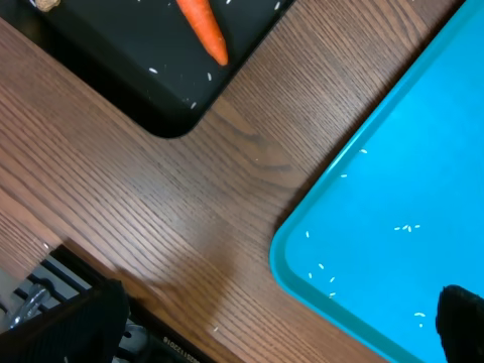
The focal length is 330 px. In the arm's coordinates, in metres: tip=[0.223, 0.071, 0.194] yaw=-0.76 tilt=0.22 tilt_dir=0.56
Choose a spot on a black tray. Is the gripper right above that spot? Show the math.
Black tray: at (113, 38)
Spot straight below the gripper: (270, 165)
Gap right in the picture ≈ -0.125 m
Gap up in the picture ≈ 0.104 m
Picture right, in the arm's axes = (cos(yaw), sin(yaw)) = (cos(-0.76), sin(-0.76)) = (0.725, -0.689)
Picture up, in the arm's axes = (-sin(yaw), cos(yaw)) = (0.689, 0.725)
Move = gap right × picture right + gap up × picture up = -0.125 × (0.725, -0.689) + 0.104 × (0.689, 0.725) = (-0.019, 0.162) m
Target = tip + move = (0.223, 0.071) + (-0.019, 0.162) = (0.204, 0.233) m
Distance to move = √((-0.019)² + 0.162²) = 0.163 m
Lined up (within 0.02 m)? 0.163 ≥ 0.02, so no
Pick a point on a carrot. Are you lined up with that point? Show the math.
Carrot: at (205, 16)
Spot straight below the gripper: (270, 165)
Gap right in the picture ≈ -0.047 m
Gap up in the picture ≈ 0.115 m
Picture right, in the arm's axes = (cos(yaw), sin(yaw)) = (cos(-0.76), sin(-0.76)) = (0.725, -0.689)
Picture up, in the arm's axes = (-sin(yaw), cos(yaw)) = (0.689, 0.725)
Move = gap right × picture right + gap up × picture up = -0.047 × (0.725, -0.689) + 0.115 × (0.689, 0.725) = (0.045, 0.116) m
Target = tip + move = (0.223, 0.071) + (0.045, 0.116) = (0.268, 0.187) m
Distance to move = √(0.045² + 0.116²) = 0.124 m
Lined up (within 0.02 m)? 0.124 ≥ 0.02, so no
